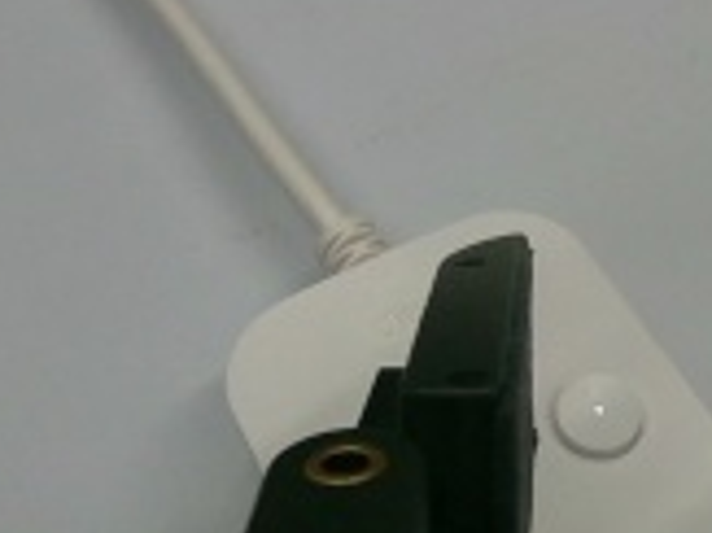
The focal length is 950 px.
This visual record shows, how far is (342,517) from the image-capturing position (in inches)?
2.80

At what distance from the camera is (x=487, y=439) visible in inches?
3.15

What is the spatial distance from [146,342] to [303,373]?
5.5 cm

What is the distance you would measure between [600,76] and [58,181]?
126mm

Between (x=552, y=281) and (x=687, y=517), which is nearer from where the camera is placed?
(x=687, y=517)

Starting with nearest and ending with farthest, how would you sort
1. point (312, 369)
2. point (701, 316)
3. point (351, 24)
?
1. point (312, 369)
2. point (701, 316)
3. point (351, 24)

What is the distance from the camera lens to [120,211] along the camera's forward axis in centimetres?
22.1

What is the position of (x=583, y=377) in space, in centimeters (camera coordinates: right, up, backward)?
(3.6, -1.8, -14.8)

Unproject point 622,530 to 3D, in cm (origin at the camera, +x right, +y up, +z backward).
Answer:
(3.9, -3.9, -13.4)

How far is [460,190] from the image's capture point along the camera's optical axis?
0.21 metres

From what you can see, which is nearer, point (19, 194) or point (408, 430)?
point (408, 430)

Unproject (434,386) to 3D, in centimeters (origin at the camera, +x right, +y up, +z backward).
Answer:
(0.7, -1.0, -8.2)

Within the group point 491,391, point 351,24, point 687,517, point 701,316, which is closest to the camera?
point 491,391

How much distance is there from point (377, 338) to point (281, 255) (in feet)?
0.18

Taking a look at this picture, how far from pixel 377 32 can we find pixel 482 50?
26 mm

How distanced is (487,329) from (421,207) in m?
0.12

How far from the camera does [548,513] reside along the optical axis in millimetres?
137

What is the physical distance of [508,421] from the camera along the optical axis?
0.08 m

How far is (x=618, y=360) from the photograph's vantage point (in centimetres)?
15.1

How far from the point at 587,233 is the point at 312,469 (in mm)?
139

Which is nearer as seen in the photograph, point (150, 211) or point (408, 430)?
point (408, 430)

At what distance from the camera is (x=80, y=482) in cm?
18.5

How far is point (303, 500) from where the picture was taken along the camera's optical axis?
0.243 ft
